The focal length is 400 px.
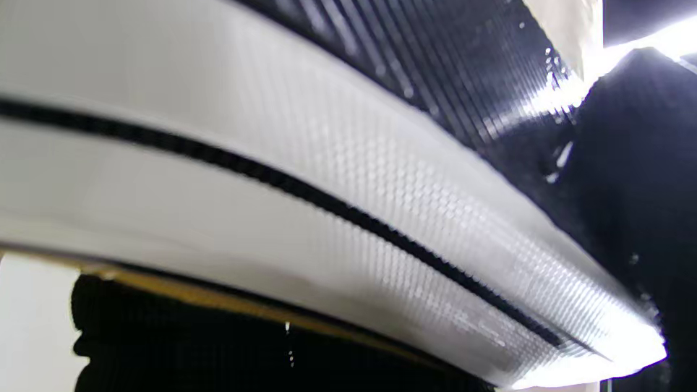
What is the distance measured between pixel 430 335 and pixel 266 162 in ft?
0.15

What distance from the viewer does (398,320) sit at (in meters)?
0.07

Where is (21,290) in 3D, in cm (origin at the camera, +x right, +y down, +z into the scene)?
(-35.1, 10.1, 39.5)

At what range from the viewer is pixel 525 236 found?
0.07 meters

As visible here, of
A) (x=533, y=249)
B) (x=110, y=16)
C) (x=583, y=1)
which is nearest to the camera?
(x=110, y=16)

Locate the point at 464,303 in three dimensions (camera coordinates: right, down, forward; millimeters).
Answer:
(21, 19, 73)

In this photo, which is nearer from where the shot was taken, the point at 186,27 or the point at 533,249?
the point at 186,27

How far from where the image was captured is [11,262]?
1.293 feet

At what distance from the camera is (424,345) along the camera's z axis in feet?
0.25

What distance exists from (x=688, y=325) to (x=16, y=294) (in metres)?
0.53

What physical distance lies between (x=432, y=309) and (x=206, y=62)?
2.17 inches

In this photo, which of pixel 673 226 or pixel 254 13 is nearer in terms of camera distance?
pixel 254 13

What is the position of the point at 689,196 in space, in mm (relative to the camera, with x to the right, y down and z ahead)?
(55, 0, 69)

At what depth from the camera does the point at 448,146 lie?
0.06 metres

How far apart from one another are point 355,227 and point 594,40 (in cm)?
126.4

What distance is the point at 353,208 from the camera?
6.1 cm

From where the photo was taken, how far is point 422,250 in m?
0.07

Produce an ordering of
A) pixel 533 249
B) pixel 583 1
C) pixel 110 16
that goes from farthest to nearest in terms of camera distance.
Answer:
pixel 583 1
pixel 533 249
pixel 110 16

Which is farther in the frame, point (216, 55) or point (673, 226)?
point (673, 226)

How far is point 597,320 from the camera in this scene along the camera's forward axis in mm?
77

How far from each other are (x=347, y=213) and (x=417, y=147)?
1.4 centimetres

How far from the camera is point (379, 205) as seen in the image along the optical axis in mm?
62

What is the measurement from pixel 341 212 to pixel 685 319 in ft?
0.19
